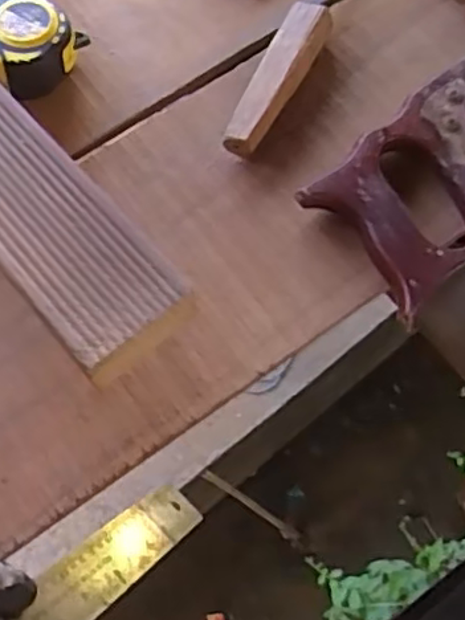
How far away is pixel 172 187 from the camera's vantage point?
1.617 feet

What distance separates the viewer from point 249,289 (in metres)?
0.47

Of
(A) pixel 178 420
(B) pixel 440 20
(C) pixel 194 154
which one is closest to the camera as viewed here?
(A) pixel 178 420

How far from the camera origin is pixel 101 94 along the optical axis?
0.52 metres

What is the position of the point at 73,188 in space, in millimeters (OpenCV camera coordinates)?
(-85, -65, 395)

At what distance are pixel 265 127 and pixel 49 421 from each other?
0.23 m

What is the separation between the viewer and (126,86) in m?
0.52

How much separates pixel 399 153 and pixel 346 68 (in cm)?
7.9

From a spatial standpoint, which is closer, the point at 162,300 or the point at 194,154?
the point at 162,300

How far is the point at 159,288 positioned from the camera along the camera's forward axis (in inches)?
14.75

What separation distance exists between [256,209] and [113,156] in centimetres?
10.4

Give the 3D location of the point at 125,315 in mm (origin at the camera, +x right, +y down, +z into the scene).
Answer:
(-53, 3, 369)

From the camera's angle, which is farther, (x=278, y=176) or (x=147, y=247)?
(x=278, y=176)

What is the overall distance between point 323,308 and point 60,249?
0.550 feet

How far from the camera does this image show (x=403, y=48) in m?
0.54

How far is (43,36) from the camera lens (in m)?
0.47

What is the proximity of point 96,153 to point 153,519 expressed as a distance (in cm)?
25.0

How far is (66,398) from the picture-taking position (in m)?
0.44

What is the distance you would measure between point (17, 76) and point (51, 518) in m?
0.28

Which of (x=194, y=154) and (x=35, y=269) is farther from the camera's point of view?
(x=194, y=154)

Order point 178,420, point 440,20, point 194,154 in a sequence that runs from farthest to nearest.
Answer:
1. point 440,20
2. point 194,154
3. point 178,420

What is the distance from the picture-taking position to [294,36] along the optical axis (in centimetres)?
51.4

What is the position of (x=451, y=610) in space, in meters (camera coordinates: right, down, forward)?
(0.138, 0.190, 0.511)
